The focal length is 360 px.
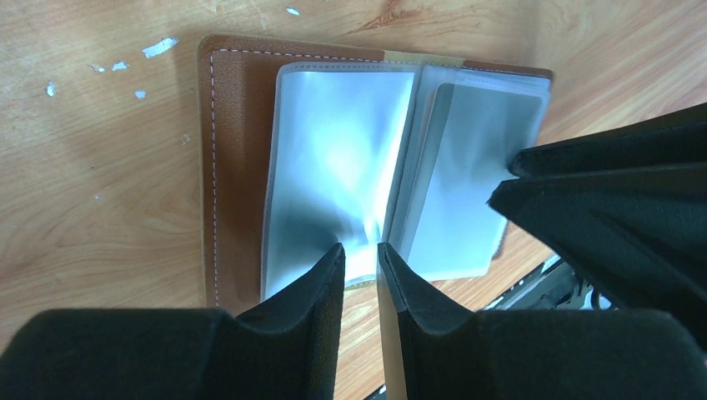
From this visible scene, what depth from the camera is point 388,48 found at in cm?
12.8

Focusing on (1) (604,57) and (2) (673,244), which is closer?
(2) (673,244)

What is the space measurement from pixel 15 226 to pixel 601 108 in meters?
0.28

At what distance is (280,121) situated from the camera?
0.362ft

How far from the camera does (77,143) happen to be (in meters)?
0.09

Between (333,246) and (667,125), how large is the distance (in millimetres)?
123

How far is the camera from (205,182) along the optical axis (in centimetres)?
11.3

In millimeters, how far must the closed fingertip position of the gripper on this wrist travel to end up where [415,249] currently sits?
28

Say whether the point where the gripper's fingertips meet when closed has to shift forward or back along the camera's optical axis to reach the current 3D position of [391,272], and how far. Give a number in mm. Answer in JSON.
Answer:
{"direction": "back", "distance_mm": 43}

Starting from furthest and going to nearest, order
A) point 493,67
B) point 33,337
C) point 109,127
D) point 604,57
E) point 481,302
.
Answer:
point 481,302, point 604,57, point 493,67, point 109,127, point 33,337

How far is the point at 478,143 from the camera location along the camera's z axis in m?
0.15

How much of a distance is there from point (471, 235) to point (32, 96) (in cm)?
15.9

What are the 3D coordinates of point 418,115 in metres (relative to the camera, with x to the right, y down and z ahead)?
(0.022, -0.033, 0.136)

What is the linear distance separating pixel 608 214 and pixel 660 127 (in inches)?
1.45

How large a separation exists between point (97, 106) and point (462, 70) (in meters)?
0.12

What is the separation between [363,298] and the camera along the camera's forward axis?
180 mm

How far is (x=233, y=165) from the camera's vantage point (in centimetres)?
11.5

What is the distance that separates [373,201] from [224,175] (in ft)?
0.19

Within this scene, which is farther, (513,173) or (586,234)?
(513,173)

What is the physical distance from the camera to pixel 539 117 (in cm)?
15.4

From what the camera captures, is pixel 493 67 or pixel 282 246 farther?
pixel 493 67

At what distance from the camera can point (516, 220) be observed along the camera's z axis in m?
0.14

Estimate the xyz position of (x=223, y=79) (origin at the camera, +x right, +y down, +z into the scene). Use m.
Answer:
(-0.039, -0.036, 0.103)

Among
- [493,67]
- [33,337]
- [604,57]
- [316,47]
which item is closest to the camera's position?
[33,337]

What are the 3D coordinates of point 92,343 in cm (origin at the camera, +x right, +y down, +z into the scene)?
(-2.4, 1.2, 3.2)

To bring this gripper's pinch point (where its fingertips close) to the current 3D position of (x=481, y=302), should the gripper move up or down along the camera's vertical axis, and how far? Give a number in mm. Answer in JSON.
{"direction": "down", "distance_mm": 50}

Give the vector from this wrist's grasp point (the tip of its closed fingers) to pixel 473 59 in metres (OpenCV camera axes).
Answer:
(0.049, -0.080, 0.002)
